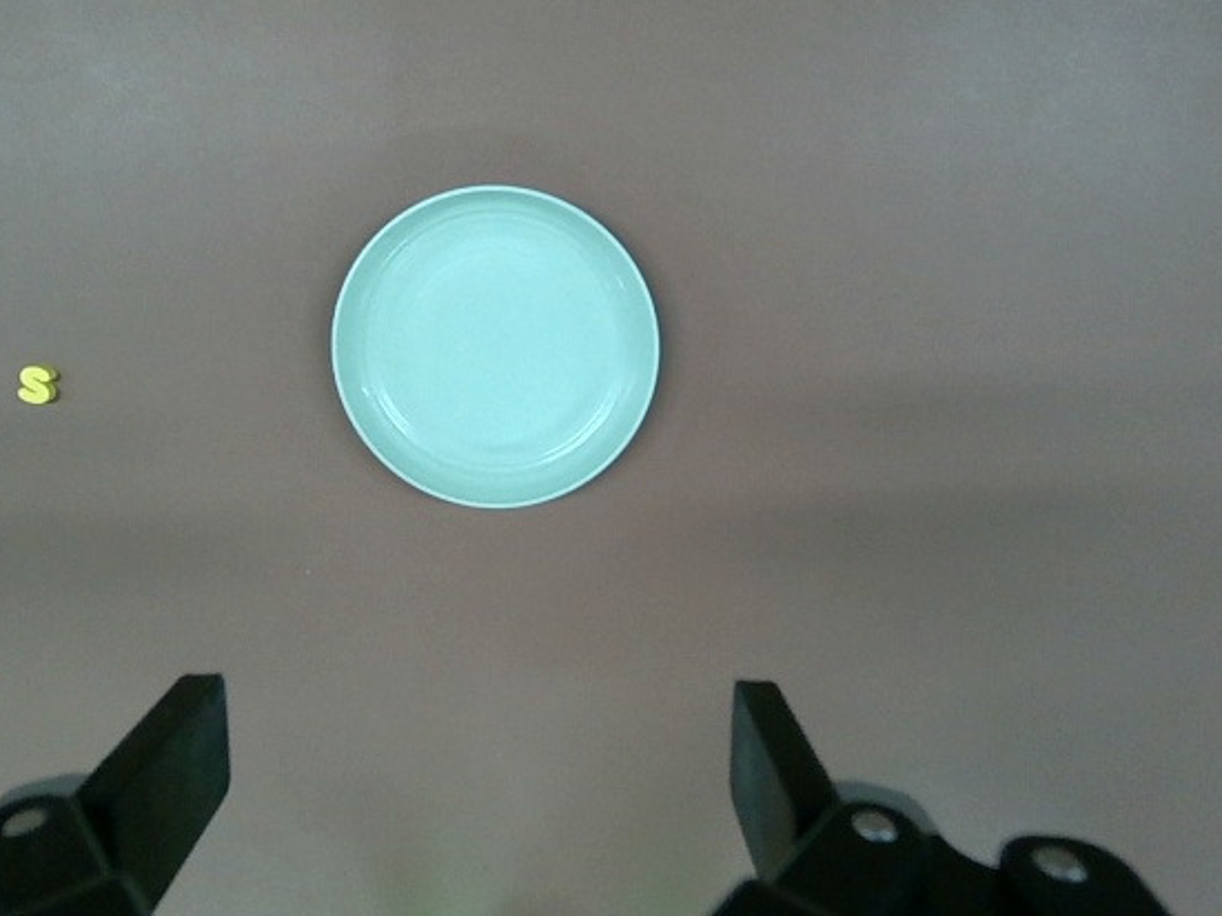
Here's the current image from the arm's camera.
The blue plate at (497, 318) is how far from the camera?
about 0.535 meters
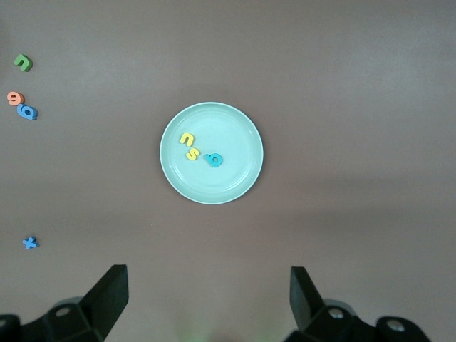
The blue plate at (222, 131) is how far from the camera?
about 0.537 meters
